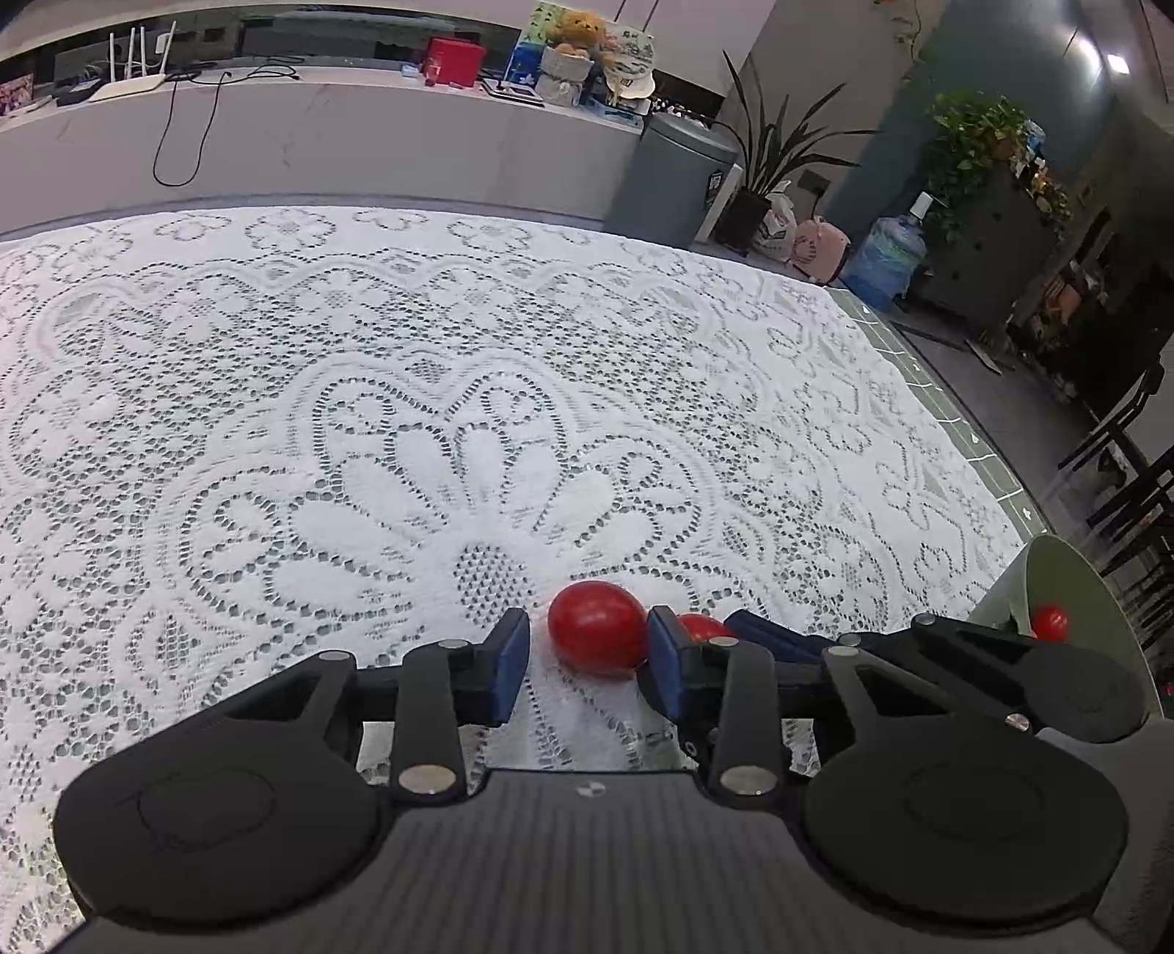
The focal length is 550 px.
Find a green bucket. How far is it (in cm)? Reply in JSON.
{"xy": [1049, 574], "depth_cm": 21.6}
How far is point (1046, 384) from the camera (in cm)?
328.0
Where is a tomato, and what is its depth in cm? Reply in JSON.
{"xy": [596, 624], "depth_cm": 15.3}
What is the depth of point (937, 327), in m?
2.38
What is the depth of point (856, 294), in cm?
208.5
